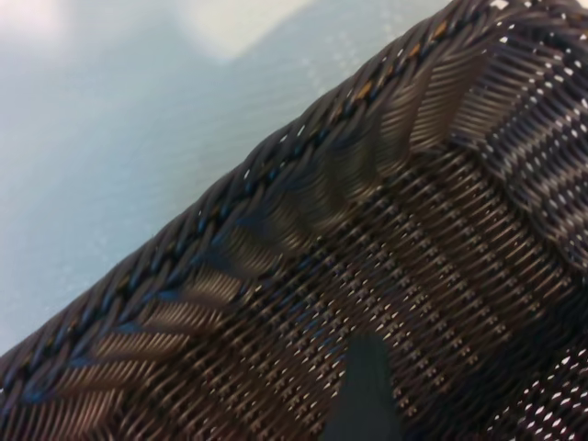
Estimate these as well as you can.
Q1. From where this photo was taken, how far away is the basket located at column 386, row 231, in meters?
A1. 0.261 m

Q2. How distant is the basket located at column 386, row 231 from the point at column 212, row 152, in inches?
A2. 4.2 in

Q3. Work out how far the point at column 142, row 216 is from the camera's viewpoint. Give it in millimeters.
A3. 269 mm

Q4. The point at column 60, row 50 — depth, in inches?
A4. 10.5 in

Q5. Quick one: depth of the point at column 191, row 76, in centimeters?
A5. 26.8 cm

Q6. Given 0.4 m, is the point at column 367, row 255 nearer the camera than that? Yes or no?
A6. Yes

